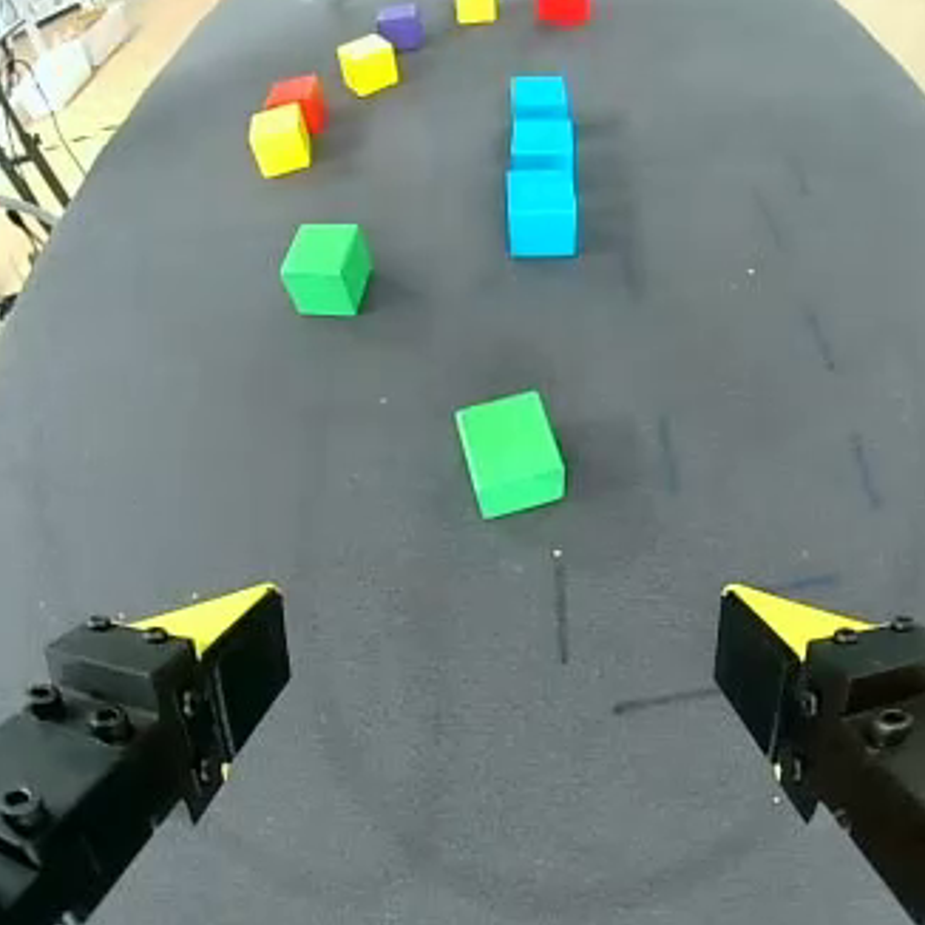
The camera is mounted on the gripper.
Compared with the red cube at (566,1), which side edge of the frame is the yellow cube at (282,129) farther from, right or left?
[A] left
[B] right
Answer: B
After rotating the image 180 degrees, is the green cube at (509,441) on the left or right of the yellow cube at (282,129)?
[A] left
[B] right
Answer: A
